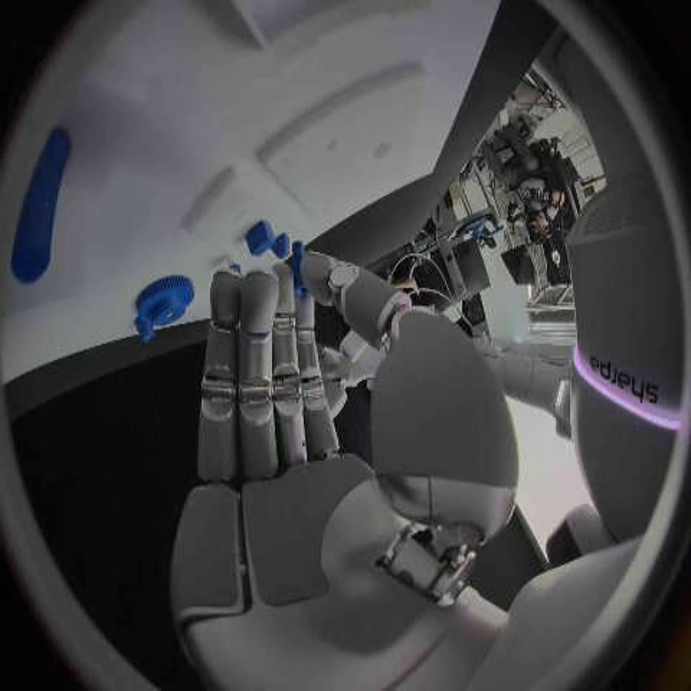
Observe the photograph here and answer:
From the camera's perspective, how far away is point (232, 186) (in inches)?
3.95

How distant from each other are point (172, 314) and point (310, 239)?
187 millimetres

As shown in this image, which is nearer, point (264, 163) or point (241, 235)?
point (264, 163)

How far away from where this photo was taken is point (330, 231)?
0.863 feet

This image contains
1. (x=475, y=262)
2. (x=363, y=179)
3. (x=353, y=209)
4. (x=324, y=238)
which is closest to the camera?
(x=363, y=179)

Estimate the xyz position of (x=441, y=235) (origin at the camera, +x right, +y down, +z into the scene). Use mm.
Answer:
(639, -551, 1056)

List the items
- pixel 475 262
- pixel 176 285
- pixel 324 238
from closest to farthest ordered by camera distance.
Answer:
pixel 176 285 → pixel 324 238 → pixel 475 262

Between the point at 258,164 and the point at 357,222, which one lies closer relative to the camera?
the point at 258,164

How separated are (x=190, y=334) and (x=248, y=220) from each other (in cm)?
28.5

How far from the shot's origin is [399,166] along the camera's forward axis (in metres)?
0.168

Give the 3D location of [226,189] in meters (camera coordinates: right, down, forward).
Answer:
(-0.075, -0.082, 0.100)

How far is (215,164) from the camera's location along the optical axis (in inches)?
3.08

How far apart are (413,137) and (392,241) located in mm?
396

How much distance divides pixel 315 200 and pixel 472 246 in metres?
1.446

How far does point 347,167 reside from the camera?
13.9 cm

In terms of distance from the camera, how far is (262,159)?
3.73 inches

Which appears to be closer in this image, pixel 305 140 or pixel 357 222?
pixel 305 140

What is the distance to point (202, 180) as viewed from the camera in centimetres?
8.1

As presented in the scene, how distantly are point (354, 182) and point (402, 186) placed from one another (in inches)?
3.91

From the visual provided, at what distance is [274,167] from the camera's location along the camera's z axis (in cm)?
10.3

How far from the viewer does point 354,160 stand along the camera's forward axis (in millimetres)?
134

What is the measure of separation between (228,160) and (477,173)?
1.496 metres

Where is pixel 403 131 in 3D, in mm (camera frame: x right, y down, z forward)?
(53, -141, 119)
